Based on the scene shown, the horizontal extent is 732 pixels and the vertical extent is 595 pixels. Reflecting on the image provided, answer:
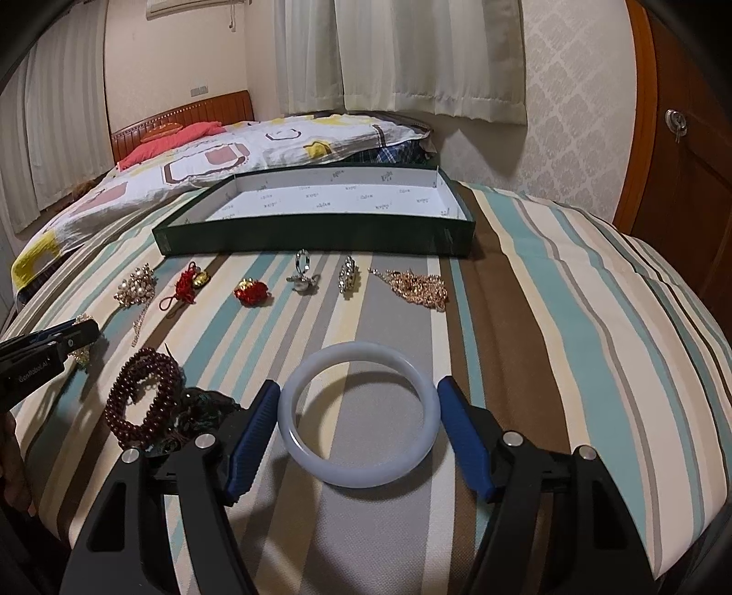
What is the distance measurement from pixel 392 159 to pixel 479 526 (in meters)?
0.93

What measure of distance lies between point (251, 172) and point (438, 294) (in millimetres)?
376

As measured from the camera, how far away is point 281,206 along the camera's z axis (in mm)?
339

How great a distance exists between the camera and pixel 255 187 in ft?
1.33

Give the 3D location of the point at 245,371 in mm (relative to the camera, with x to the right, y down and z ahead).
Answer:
(-64, 33, 151)

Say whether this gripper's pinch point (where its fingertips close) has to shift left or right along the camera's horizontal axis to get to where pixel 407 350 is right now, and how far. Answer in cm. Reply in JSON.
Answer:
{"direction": "right", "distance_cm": 2.8}

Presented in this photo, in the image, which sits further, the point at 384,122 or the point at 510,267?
the point at 384,122

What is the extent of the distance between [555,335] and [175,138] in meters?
2.42

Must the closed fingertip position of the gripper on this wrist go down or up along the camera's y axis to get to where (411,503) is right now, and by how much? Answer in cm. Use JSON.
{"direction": "down", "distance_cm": 4.3}

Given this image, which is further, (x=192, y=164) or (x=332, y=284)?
(x=192, y=164)

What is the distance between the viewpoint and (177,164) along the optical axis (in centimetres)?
62.0

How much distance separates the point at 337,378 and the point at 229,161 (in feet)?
2.51

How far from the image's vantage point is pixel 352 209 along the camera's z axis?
315mm

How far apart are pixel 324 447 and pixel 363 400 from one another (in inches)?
1.24

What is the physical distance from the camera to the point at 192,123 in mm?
1778

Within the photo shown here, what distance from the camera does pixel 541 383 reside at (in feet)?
0.44

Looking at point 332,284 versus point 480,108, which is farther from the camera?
point 480,108

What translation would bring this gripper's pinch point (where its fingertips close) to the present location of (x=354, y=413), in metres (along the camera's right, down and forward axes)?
(-0.002, 0.012, 0.002)

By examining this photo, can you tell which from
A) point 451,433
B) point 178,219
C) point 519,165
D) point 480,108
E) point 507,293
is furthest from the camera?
point 519,165

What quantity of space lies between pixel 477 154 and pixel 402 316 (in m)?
0.91

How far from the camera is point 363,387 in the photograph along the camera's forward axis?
0.468 ft

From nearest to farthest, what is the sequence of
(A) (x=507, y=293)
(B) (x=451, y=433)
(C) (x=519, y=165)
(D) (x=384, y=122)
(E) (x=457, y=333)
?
(B) (x=451, y=433) < (E) (x=457, y=333) < (A) (x=507, y=293) < (C) (x=519, y=165) < (D) (x=384, y=122)

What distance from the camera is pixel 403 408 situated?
0.13 meters

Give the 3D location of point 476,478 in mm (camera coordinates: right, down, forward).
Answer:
(35, 49, 67)

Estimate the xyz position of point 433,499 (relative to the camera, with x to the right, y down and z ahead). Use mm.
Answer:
(33, 78, 96)

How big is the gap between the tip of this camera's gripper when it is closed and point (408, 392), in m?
0.03

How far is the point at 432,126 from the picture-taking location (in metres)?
0.86
